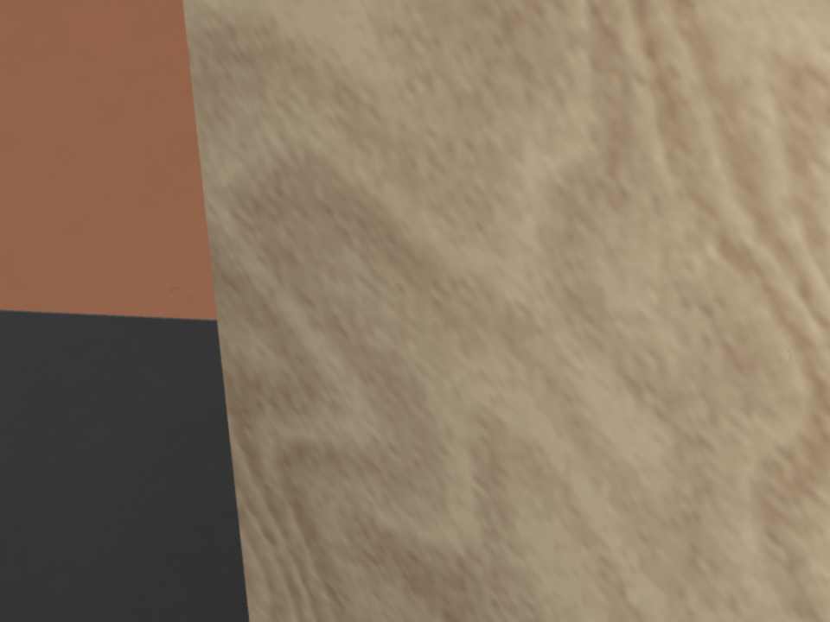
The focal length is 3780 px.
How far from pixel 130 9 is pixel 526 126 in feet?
5.086

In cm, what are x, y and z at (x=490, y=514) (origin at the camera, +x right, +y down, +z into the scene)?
(1.2, 3.1, 58.0)

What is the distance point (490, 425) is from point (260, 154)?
54 mm

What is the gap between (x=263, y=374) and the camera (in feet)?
2.035

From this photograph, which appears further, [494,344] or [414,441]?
[414,441]

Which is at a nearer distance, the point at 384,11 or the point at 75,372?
the point at 384,11

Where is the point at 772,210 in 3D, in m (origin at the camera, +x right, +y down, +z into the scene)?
(0.044, -0.012, 0.462)

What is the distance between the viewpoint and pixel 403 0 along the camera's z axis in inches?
19.94

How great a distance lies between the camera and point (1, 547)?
913mm

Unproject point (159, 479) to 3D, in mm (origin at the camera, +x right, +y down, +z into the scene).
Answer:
(-62, 41, 924)

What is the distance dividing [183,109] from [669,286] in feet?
4.945

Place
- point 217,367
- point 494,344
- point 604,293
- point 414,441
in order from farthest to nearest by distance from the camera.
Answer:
point 217,367 → point 414,441 → point 494,344 → point 604,293

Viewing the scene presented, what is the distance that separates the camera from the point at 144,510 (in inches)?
36.17

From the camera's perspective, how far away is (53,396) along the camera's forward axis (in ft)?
3.086

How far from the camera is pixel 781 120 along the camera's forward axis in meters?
0.448

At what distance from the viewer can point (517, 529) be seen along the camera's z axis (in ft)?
1.888

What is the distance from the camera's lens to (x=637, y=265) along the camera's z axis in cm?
49.7

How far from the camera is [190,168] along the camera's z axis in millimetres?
1963

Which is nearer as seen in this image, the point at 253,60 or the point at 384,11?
the point at 384,11

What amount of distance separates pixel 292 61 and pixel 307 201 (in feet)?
0.100

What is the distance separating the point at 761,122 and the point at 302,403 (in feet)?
0.580

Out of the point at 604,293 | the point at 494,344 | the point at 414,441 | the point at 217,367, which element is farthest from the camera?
the point at 217,367

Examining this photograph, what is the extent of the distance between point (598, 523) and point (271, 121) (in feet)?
0.253
